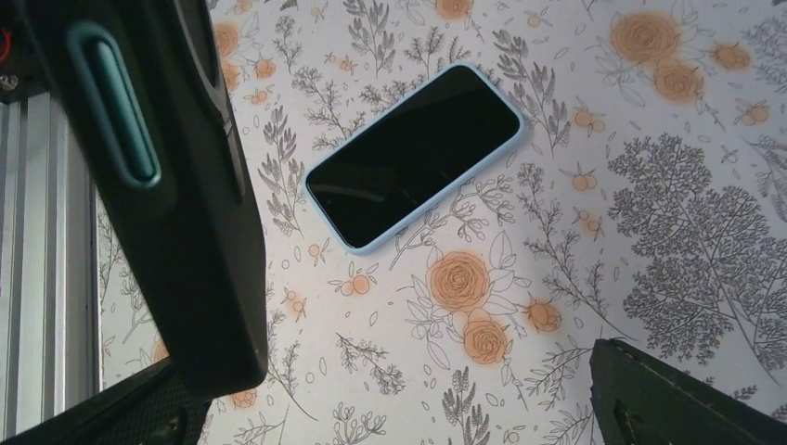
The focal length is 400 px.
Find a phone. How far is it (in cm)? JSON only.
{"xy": [438, 136], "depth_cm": 27.6}
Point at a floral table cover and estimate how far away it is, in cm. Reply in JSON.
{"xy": [611, 236], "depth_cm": 25.2}
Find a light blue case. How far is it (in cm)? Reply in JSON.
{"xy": [359, 250], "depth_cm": 26.7}
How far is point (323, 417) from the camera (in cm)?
25.2
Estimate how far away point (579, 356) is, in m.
0.24
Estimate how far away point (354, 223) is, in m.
0.27
